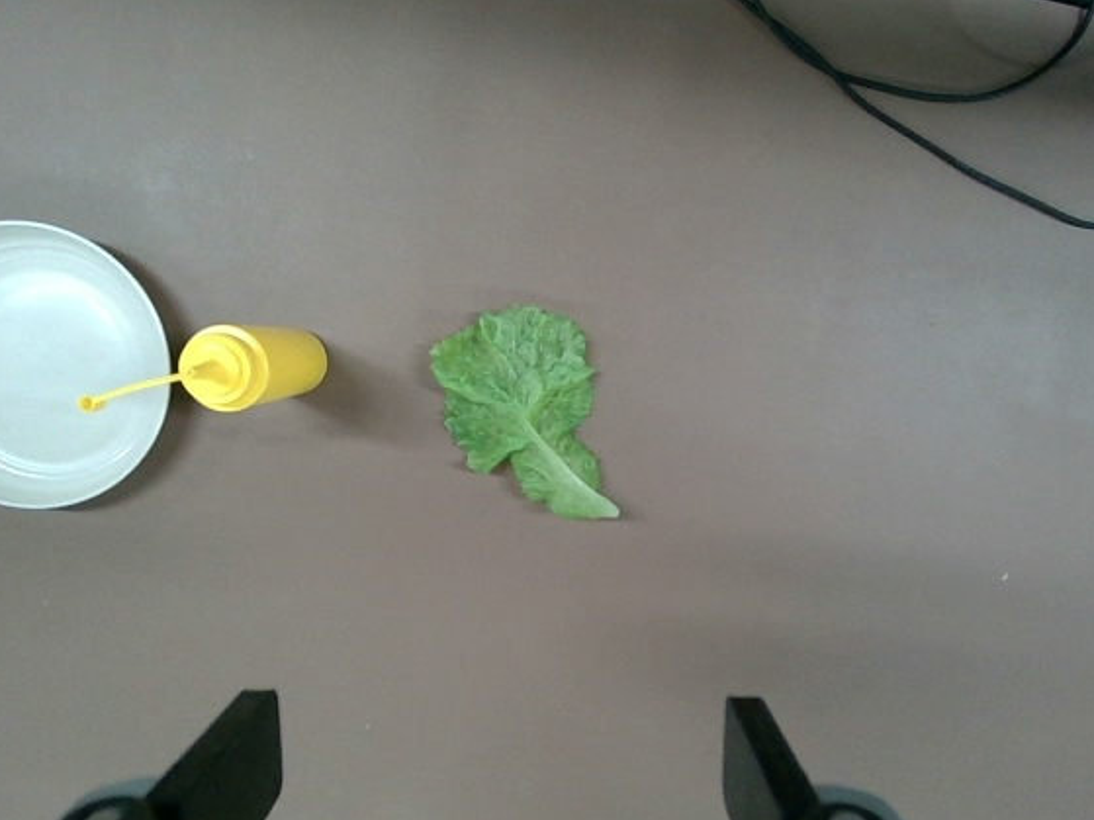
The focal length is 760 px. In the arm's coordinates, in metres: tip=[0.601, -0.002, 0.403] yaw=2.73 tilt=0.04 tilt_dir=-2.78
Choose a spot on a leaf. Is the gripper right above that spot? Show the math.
Leaf: at (511, 374)
Spot straight below the gripper: (522, 475)
Offset right in the image: about -0.007 m
Offset up in the image: about 0.072 m
Image right, in the arm's axes = (cos(yaw), sin(yaw)) = (cos(2.73), sin(2.73)) = (-0.916, 0.400)
Image up, in the arm's axes = (-sin(yaw), cos(yaw)) = (-0.400, -0.916)
Move = offset right * image right + offset up * image up = -0.007 * (-0.916, 0.400) + 0.072 * (-0.400, -0.916) = (-0.022, -0.069) m
Target = tip + move = (0.601, -0.002) + (-0.022, -0.069) = (0.579, -0.071) m
Length of the move = sqrt((-0.022)^2 + (-0.069)^2) = 0.072 m
Lined up (within 0.02 m)? 0.072 >= 0.02, so no
